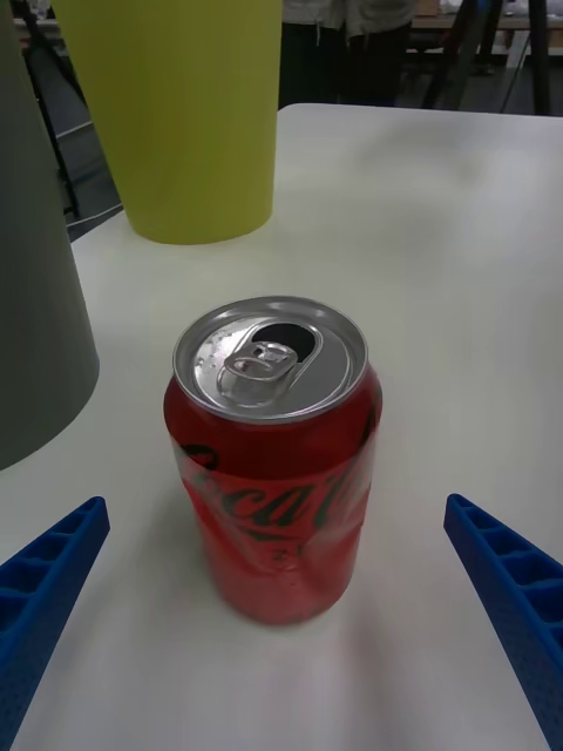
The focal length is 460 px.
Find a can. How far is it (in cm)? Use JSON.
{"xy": [272, 434], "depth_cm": 11.4}
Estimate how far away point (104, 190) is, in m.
2.798
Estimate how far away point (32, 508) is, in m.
0.237
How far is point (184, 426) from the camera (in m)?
0.123
